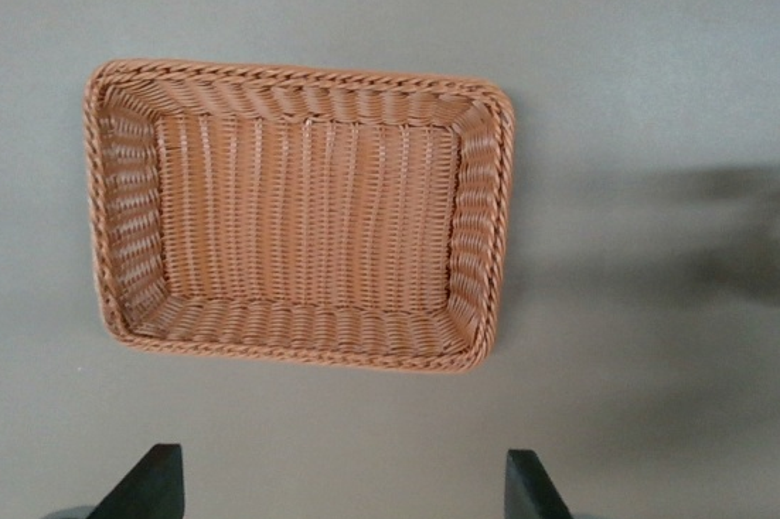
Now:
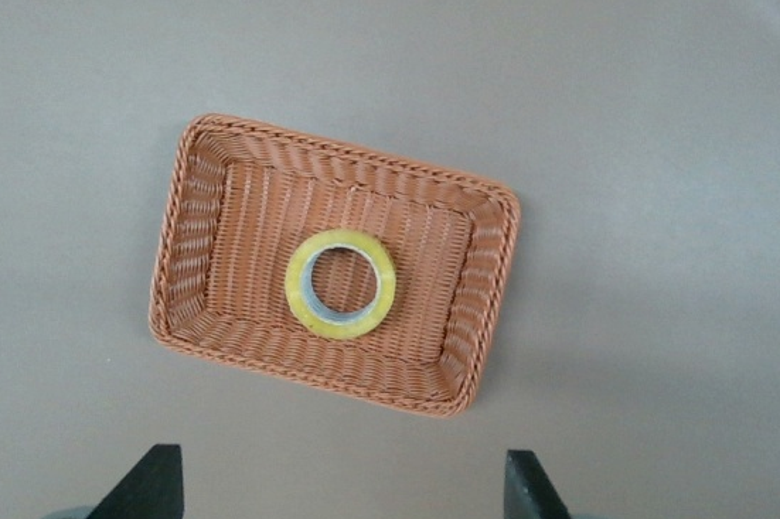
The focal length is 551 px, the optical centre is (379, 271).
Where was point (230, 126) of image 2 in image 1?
[139, 72]
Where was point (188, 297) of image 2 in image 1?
[146, 286]
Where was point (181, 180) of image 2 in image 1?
[98, 151]
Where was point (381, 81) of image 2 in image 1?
out of view
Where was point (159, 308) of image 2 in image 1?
[111, 306]
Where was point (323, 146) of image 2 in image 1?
[257, 75]
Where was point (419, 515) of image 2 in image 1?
[455, 476]
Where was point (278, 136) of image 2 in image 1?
[199, 73]
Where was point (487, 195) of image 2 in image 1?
[470, 99]
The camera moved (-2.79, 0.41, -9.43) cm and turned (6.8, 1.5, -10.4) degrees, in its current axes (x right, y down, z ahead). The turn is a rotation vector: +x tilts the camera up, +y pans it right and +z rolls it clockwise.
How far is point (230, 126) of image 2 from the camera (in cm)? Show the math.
Match in image 1: (139, 72)
Lens distortion: small
With the camera's turn undone = (139, 72) rotated by (-6.8, -1.5, 10.4) degrees = (165, 102)
Disparity in x = 165 - 230 = -65 px
Pixels from centre = 165 - 379 = -214 px
Depth = (focal length * move right - pixels from centre * move ahead) / disparity = (551 * (-2.79) - (-214) * (-9.43)) / (-65) = (-1537.29 - 2018.02) / (-65) = -3555.31 / (-65) = 54.7 cm
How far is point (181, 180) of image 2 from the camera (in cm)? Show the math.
Match in image 1: (98, 151)
Lens distortion: small
With the camera's turn undone = (98, 151) rotated by (-6.8, -1.5, 10.4) degrees = (107, 167)
Disparity in x = 107 - 181 = -74 px
Pixels from centre = 107 - 379 = -272 px
Depth = (focal length * move right - pixels from centre * move ahead) / disparity = (551 * (-2.79) - (-272) * (-9.43)) / (-74) = (-1537.29 - 2564.96) / (-74) = -4102.25 / (-74) = 55.4 cm
